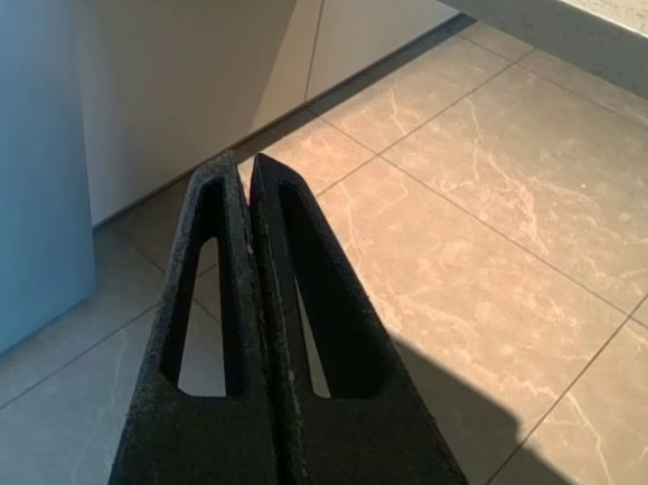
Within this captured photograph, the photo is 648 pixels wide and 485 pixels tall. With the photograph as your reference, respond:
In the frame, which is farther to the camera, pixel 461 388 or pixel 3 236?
pixel 461 388

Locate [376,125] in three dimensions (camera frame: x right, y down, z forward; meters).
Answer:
(0.112, -0.269, 1.688)

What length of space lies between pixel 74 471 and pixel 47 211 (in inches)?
15.52

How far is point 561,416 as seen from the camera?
1288mm

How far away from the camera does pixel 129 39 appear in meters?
1.050

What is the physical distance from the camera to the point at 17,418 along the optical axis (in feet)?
3.565

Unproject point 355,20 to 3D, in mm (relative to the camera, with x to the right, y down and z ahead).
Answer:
(61, -471, 1540)

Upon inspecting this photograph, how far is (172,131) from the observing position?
126.7 cm

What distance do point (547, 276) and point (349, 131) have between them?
0.515 metres

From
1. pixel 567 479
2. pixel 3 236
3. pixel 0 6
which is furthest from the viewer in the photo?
pixel 567 479

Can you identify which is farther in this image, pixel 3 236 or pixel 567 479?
pixel 567 479

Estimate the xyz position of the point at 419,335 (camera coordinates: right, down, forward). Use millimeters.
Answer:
(159, 163, 1337)

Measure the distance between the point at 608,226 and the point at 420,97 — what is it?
0.499 meters

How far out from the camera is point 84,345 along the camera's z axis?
3.909 ft

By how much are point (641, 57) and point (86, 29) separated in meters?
0.731

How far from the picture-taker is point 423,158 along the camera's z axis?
64.74 inches

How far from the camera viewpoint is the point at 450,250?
1480 mm

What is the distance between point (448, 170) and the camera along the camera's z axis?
162.9cm

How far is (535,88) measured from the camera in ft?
6.087

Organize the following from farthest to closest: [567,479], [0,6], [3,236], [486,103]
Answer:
[486,103]
[567,479]
[3,236]
[0,6]

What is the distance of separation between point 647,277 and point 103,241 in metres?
1.042

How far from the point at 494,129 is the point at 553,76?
0.283 m

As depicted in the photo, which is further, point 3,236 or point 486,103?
point 486,103
